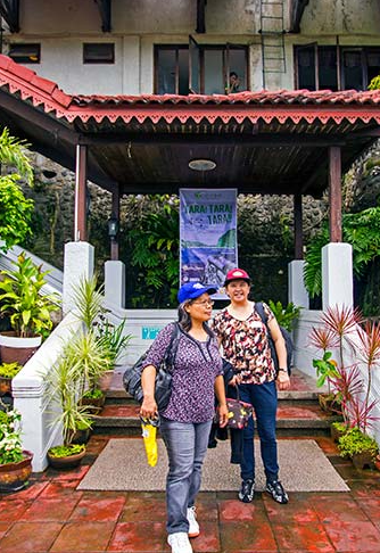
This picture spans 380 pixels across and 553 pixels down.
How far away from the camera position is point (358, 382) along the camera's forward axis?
16.4ft

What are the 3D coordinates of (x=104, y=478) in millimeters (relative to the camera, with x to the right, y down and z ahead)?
(-744, 1755, 4172)

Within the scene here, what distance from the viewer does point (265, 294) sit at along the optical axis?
394 inches

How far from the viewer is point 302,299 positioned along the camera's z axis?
8.30m

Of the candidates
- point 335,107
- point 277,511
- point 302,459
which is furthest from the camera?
point 335,107

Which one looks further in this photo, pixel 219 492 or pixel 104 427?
pixel 104 427

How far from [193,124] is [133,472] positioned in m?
3.93

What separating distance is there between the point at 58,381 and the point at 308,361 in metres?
3.83

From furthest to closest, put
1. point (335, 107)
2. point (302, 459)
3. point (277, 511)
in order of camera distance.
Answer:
point (335, 107)
point (302, 459)
point (277, 511)

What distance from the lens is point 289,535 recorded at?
3216 millimetres

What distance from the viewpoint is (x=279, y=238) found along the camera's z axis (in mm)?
10340

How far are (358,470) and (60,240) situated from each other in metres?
8.34

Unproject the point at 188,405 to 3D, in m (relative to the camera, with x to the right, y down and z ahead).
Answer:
(-0.01, 0.81, 2.98)

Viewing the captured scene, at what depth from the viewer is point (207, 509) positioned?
3.61 meters

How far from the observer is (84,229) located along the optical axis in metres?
6.39

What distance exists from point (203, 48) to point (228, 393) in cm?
952

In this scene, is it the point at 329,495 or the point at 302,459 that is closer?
the point at 329,495

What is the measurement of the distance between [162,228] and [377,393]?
18.6ft

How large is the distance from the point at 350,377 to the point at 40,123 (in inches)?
197

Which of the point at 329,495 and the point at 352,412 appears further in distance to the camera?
the point at 352,412

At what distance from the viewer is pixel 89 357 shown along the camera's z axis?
16.5ft

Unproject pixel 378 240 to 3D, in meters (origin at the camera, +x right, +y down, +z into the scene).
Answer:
(2.92, -0.56, 7.10)

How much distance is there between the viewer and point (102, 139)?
20.3 ft
